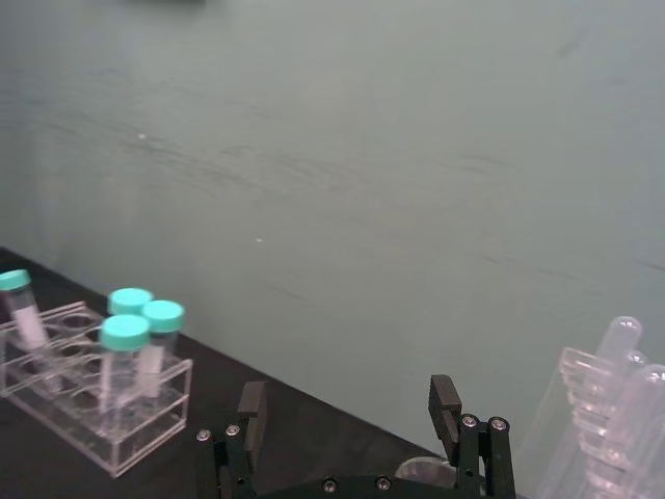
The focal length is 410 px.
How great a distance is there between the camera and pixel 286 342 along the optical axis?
2.749ft

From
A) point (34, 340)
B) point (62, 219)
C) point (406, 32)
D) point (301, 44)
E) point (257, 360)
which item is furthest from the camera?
point (62, 219)

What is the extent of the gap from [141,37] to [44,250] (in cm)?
62.9

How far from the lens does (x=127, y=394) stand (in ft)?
1.054

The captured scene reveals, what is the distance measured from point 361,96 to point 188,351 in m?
0.467

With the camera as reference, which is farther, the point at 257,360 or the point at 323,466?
the point at 257,360

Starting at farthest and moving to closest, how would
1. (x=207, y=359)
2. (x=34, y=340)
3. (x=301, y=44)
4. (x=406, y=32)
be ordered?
(x=301, y=44)
(x=406, y=32)
(x=207, y=359)
(x=34, y=340)

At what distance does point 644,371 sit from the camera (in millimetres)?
192

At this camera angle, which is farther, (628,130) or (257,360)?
(257,360)

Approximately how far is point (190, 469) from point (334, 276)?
0.448 metres

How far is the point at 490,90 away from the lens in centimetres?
58.9

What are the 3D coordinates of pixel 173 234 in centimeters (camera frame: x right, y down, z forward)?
(-34.4, -3.5, 88.8)

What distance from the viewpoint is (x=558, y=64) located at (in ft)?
1.808

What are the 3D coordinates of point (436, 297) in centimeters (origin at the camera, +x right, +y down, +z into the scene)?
(17.8, 8.0, 68.9)

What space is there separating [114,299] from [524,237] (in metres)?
0.546

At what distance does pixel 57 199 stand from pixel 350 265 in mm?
780

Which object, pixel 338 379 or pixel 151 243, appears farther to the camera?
pixel 151 243

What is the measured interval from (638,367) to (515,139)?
0.452 m

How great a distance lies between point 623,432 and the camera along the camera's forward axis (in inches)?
8.02

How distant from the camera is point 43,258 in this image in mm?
1087

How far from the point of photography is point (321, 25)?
0.667 metres

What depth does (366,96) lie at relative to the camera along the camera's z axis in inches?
26.04

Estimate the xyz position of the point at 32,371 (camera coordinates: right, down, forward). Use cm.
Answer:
(-30.1, 12.3, 40.9)
